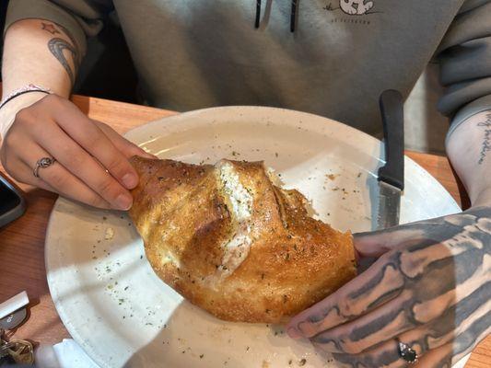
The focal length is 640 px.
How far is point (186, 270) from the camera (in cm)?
51.8
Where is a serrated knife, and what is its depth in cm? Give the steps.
Position in the image: (391, 159)
Edges: (386, 227), (393, 91)
Span in the image = √((393 - 386)² + (227 - 91)²) = 136 px
True span ≈ 12.8 cm
Distance = focal length × true span / span in the image = 640 × 12.8 / 136 = 60.2 cm
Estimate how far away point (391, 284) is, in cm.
45.4
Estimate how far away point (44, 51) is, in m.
0.645
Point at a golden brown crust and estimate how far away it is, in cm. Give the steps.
Position in the image: (209, 229)
Edges: (132, 192), (338, 286)
Span in the image = √((338 - 132)² + (286 - 192)²) = 226 px
True span ≈ 18.2 cm
Distance = focal length × true span / span in the image = 640 × 18.2 / 226 = 51.5 cm
